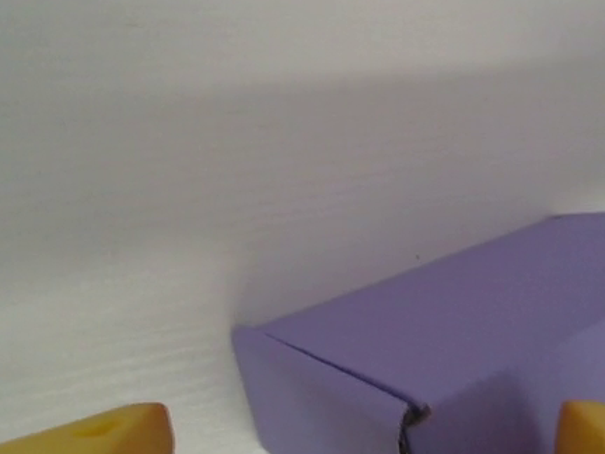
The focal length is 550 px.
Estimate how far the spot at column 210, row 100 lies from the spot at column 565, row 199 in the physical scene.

16.8 centimeters

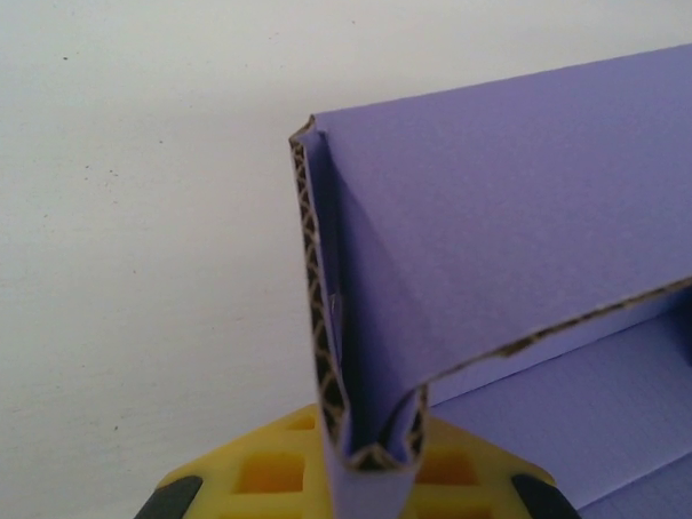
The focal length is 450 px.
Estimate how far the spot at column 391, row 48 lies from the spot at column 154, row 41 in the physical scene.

14.2 centimeters

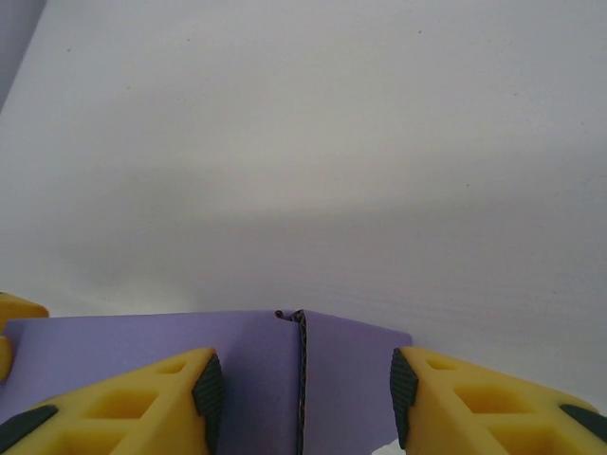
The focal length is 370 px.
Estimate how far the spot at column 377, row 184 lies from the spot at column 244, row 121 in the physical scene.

12.2 centimeters

